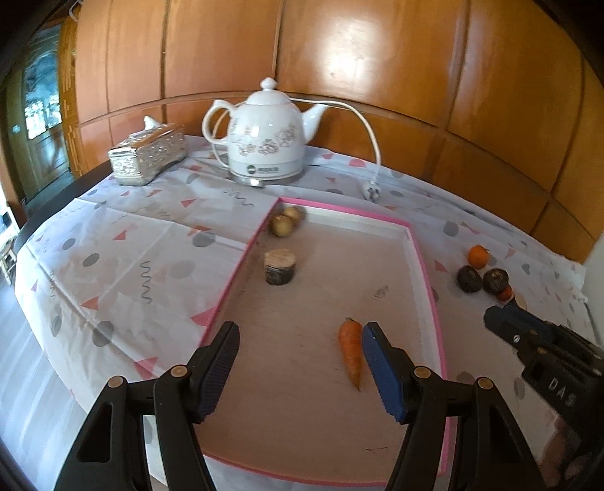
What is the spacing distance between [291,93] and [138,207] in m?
0.404

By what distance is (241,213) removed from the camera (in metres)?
0.317

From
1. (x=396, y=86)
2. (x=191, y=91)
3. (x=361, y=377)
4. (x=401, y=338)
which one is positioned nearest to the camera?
(x=361, y=377)

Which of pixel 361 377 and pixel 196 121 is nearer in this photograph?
pixel 361 377

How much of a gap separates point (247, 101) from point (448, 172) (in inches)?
17.76

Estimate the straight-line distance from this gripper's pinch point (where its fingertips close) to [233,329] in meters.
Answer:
0.041

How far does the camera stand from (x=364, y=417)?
14.2 cm

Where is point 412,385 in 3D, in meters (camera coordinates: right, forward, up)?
(0.040, 0.067, -0.044)

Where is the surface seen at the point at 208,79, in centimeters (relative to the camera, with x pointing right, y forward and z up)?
(-24.0, 43.0, 47.9)

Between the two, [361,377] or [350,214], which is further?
[350,214]

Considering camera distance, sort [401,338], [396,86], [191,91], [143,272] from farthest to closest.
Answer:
[191,91] → [396,86] → [143,272] → [401,338]

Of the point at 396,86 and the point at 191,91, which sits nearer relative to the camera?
the point at 396,86

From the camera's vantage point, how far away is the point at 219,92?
45.8cm

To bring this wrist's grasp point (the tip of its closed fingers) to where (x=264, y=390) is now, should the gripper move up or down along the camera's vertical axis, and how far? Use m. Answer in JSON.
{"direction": "down", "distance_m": 0.061}

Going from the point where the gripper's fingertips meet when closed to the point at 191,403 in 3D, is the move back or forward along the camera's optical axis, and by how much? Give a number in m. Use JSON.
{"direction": "back", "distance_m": 0.072}

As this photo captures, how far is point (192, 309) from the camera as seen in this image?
0.202 metres

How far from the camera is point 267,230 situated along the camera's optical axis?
27.3 cm

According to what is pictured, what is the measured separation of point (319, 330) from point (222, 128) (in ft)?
1.840

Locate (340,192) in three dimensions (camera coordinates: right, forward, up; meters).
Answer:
(0.072, 0.396, 0.124)

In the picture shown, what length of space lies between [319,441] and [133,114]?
96.5 cm

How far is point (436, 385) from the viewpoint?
0.063m

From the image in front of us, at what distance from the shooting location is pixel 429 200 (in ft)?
1.402

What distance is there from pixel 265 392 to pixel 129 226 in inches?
12.47

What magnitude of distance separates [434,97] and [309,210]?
38.2 centimetres

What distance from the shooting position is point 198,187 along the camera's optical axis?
374 millimetres

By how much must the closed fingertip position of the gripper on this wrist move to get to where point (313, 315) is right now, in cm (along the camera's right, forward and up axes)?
(1.3, 7.8, -1.4)

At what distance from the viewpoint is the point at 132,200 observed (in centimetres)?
34.6
